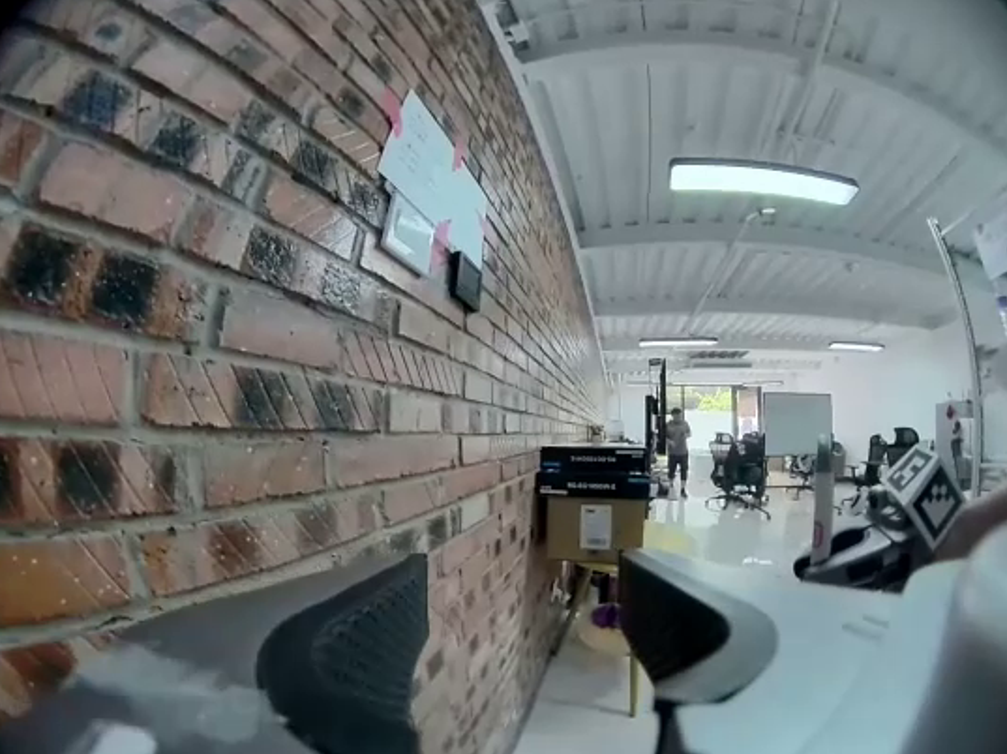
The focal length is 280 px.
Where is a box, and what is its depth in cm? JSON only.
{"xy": [584, 531], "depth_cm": 86.7}
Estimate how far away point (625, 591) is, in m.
0.100
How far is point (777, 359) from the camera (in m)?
3.522
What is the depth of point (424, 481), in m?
0.388
